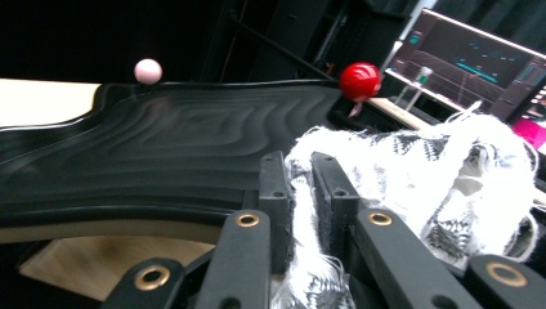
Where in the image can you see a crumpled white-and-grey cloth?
(451, 180)

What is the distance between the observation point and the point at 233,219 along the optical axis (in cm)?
7.0

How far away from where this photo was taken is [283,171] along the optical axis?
0.09m

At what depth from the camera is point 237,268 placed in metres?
0.05

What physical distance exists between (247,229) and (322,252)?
0.03m

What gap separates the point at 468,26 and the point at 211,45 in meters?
1.22

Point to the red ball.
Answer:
(359, 81)

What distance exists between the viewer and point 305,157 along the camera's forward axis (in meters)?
0.11

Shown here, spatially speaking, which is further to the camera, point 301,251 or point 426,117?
point 426,117

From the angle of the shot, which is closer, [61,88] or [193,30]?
[61,88]

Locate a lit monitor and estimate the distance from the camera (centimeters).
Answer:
(470, 58), 128.9 centimeters

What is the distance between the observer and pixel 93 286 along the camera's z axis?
0.25 metres

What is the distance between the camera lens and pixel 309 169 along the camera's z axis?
4.10 inches

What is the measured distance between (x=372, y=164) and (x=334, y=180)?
3.9 cm

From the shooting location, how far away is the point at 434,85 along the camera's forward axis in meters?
1.39

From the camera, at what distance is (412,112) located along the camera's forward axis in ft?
4.15

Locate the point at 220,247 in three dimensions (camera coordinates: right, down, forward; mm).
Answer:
(-11, 20, 60)

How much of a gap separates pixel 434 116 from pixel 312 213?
158.8cm

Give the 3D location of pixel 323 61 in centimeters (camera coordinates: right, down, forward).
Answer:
(37.6, -68.3, 204.9)

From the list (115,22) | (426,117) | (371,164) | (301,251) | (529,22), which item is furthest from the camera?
(529,22)
